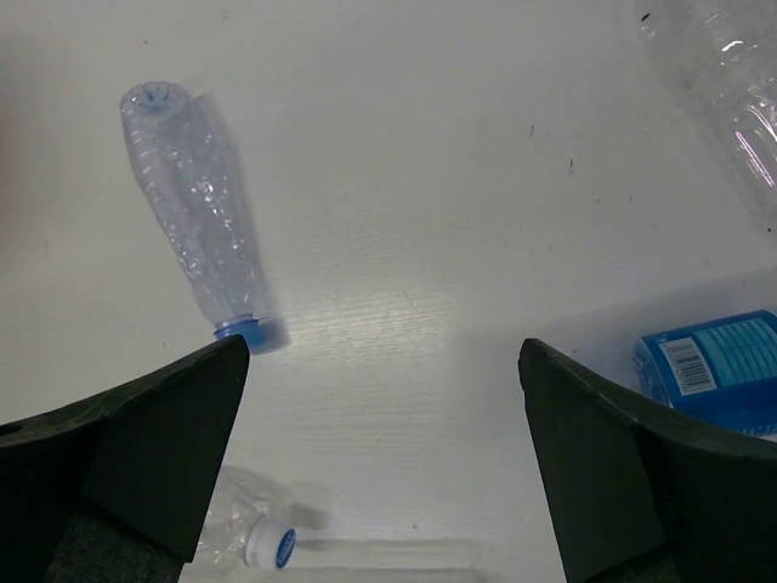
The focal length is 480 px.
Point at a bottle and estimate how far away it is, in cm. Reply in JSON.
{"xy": [185, 170], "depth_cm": 39.2}
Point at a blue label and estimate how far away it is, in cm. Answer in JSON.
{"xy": [287, 543], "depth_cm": 31.6}
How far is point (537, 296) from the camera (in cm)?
31.3
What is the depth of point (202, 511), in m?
0.119
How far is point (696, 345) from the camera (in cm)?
24.0
